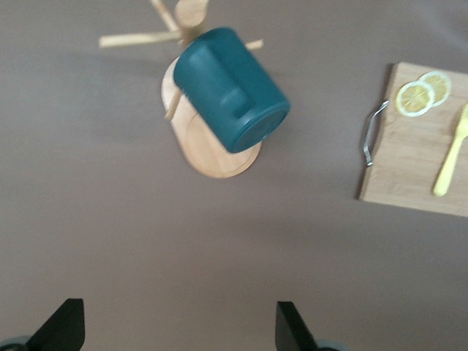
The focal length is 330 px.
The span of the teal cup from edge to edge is 69 mm.
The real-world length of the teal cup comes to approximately 116 mm.
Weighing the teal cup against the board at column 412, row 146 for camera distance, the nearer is the teal cup.
